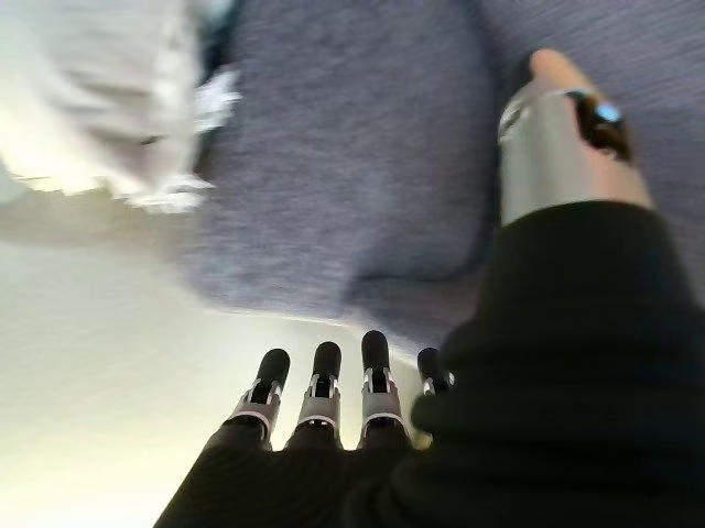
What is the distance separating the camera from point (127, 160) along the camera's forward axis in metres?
0.26

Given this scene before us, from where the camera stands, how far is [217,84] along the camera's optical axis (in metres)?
0.30

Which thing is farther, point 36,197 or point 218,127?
point 36,197

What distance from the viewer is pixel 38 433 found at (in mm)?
533

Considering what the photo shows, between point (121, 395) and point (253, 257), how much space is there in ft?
1.64

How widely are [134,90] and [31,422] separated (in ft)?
1.88

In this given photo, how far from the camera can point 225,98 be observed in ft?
1.00

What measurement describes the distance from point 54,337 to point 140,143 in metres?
0.45

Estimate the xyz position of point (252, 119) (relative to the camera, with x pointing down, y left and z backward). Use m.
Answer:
(-0.138, 0.089, -0.309)

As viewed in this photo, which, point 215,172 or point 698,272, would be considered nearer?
point 215,172

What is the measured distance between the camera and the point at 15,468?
20.40 inches

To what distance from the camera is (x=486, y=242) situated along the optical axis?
710mm

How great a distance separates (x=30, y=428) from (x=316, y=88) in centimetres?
66.8

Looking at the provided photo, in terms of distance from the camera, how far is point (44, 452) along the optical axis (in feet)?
1.78

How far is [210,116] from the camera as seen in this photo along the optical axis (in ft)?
1.00

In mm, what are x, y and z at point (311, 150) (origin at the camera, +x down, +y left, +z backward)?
(-122, 40, -343)

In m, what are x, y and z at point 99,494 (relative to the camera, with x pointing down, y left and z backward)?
(0.415, 0.461, -0.614)

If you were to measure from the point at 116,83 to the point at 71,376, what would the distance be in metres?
0.52

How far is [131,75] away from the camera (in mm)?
259

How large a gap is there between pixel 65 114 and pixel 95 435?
1.923 ft

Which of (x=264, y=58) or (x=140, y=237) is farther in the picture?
(x=140, y=237)
